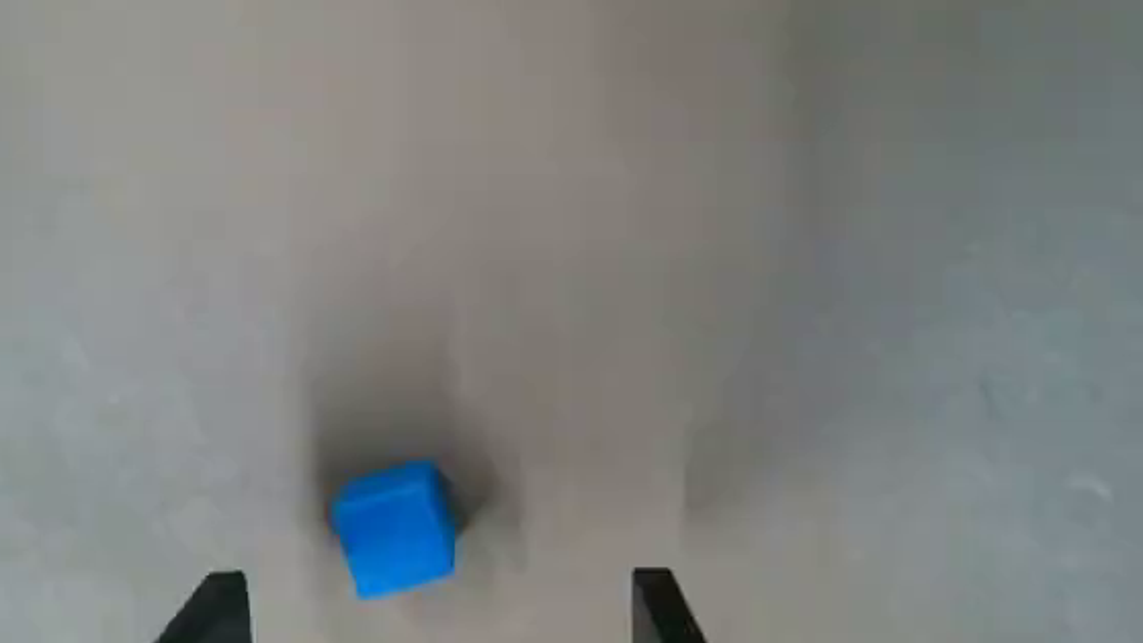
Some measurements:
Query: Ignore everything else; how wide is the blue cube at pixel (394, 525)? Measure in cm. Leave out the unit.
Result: 2.3
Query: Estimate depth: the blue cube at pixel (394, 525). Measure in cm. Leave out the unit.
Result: 16.1
